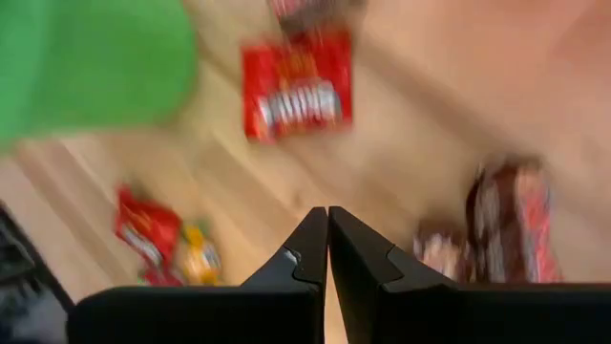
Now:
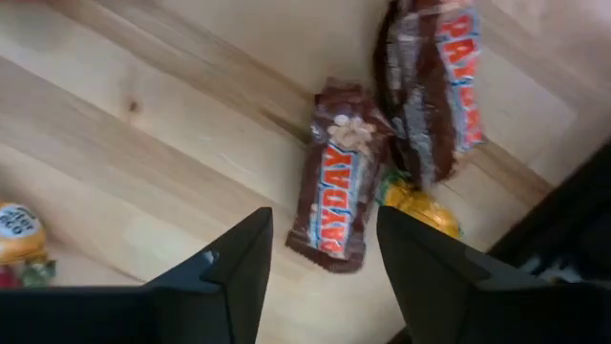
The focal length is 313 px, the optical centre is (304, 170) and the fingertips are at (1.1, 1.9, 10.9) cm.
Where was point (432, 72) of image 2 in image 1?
[510, 225]
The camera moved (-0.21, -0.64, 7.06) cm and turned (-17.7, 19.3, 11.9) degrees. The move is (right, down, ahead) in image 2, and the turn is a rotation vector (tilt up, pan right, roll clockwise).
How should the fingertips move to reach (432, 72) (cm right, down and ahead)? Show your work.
Same point in image 1: (510, 225)
Lens distortion: small
Corrected for the turn = (510, 225) rotated by (17.7, -19.3, -11.9) degrees = (380, 98)
Disparity in x = 380 - 432 = -52 px
Pixels from centre = 380 - 304 = 76 px
Depth = (focal length * move right - pixels from centre * move ahead) / disparity = (313 * (-0.21) - 76 * 7.06) / (-52) = (-65.73 - 536.56) / (-52) = -602.29 / (-52) = 11.6 cm
Right of the camera = (x - centre x) * depth / focal length = (432 - 304) * 11.6 / 313 = 4.7 cm
Down from the camera = (y - centre y) * depth / focal length = (72 - 170) * 11.6 / 313 = -3.6 cm
From the fingertips = (right, down, depth) - fingertips = (4.7, -3.6, 11.6) - (1.1, 1.9, 10.9) = (3.6, -5.5, 0.7) cm
Between the fingers? no
